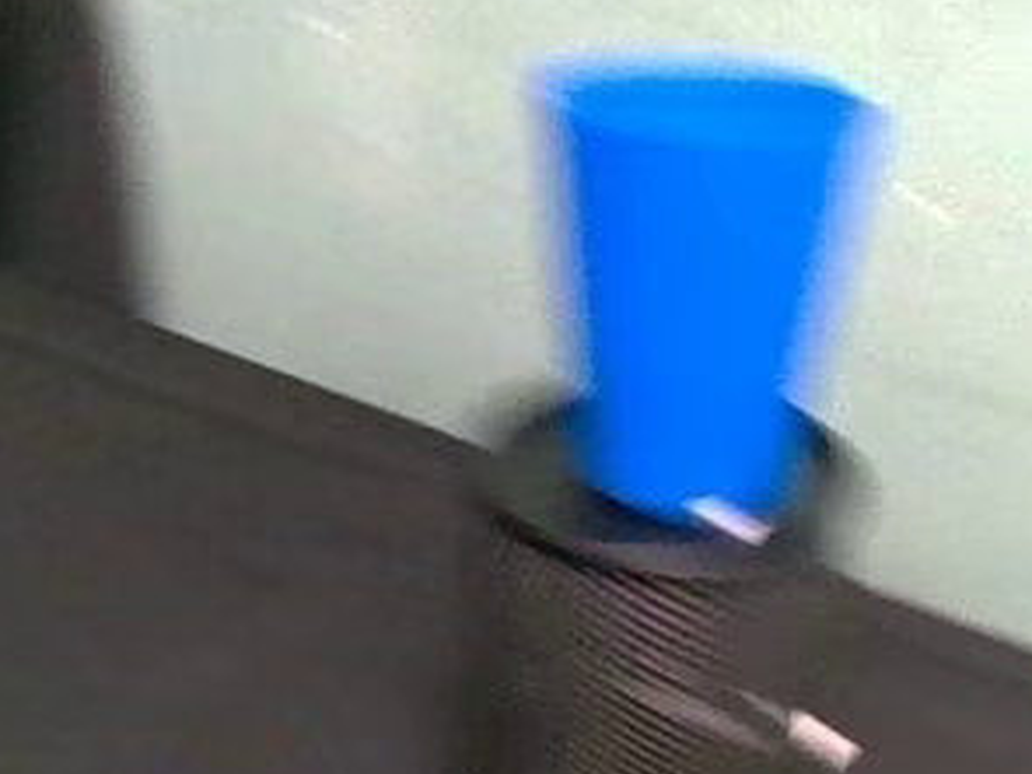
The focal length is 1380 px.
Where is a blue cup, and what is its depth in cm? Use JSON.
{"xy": [711, 166], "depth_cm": 24.0}
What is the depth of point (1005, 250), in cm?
63.8
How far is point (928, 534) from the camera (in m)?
0.719
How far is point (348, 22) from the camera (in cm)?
84.0
